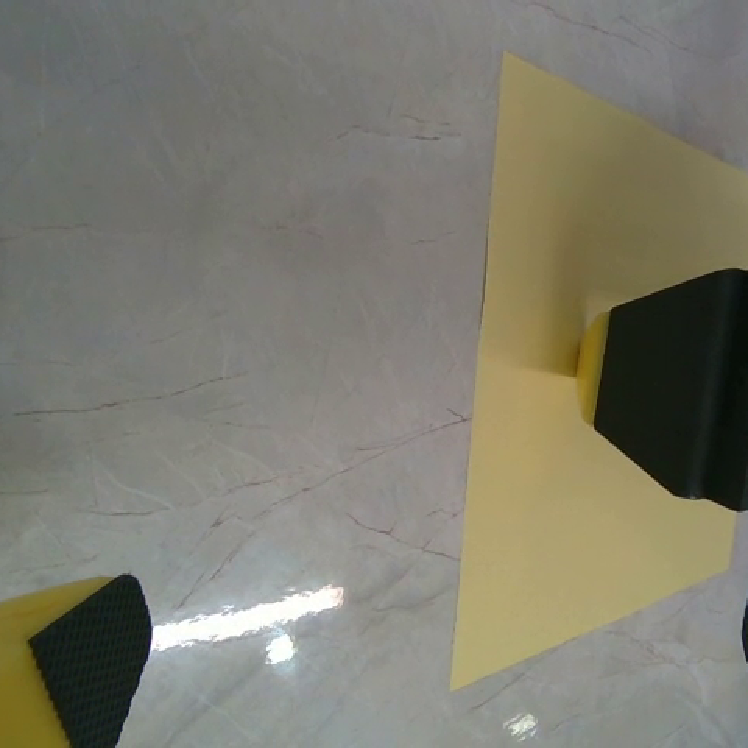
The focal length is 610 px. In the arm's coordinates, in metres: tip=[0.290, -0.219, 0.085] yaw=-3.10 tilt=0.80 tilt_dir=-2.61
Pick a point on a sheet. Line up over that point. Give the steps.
Sheet: pixel (549, 452)
Where the gripper would land: (248, 506)
Error right in the picture: about 0.108 m
Error up in the picture: about -0.005 m (measured in the arm's xy plane; from this camera angle, the point appears above the landing spot)
Picture right, in the arm's axes = (cos(yaw), sin(yaw)) = (cos(-3.10), sin(-3.10)) = (-0.999, -0.042)
Picture up, in the arm's axes = (-sin(yaw), cos(yaw)) = (0.042, -0.999)
Move = error right * picture right + error up * picture up = 0.108 * (-0.999, -0.042) + (-0.005) * (0.042, -0.999) = (-0.108, 0.000) m
Target = tip + move = (0.290, -0.219) + (-0.108, 0.000) = (0.182, -0.219) m
Length of the move = sqrt((-0.108)^2 + 0.000^2) = 0.108 m
Lined up to begin with (within 0.02 m)? 0.108 >= 0.02, so no
